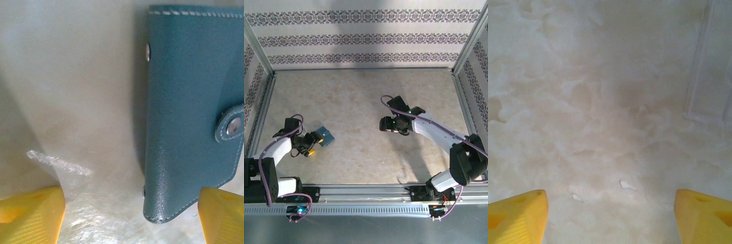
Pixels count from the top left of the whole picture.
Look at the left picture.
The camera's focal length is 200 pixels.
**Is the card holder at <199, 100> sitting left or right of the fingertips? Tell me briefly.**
Looks like right.

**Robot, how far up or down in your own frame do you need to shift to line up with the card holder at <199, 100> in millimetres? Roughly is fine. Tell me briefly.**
Jog 42 millimetres up.

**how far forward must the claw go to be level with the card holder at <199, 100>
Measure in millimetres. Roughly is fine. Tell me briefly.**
13 millimetres or so.

